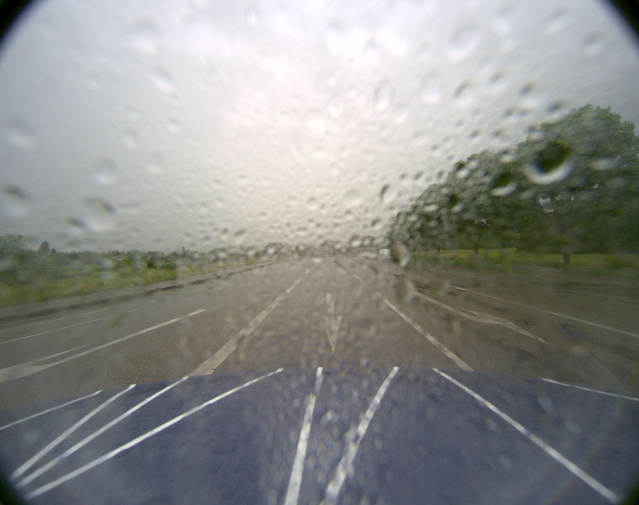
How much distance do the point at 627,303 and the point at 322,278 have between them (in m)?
11.6

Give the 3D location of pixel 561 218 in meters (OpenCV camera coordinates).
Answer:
(18.28, -2.78, 17.01)

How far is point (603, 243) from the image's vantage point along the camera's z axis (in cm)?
3868

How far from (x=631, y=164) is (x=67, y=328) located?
26.5 meters

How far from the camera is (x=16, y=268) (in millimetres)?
27617

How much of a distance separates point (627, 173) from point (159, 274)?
1189 inches

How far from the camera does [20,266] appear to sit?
28.4 meters

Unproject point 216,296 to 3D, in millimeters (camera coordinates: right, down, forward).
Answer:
(-4465, 1766, 9645)

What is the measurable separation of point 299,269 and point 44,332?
16.9 metres

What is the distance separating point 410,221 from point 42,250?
175 feet

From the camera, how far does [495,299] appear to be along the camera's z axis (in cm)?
707

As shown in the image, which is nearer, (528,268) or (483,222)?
(528,268)

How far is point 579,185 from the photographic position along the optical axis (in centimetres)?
1428

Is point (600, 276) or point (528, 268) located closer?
point (600, 276)

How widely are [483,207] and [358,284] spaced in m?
21.0

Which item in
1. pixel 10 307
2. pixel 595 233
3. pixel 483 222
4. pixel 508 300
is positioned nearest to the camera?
pixel 508 300

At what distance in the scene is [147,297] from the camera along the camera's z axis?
1059 cm

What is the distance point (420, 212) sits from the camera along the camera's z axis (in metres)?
34.8

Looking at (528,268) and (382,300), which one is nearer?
(382,300)

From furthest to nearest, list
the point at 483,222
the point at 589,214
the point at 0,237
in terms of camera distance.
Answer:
1. the point at 0,237
2. the point at 483,222
3. the point at 589,214

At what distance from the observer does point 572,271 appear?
13.2 meters

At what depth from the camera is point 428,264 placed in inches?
1005

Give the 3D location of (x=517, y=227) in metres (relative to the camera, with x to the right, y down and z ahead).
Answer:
(16.92, -2.37, 19.31)
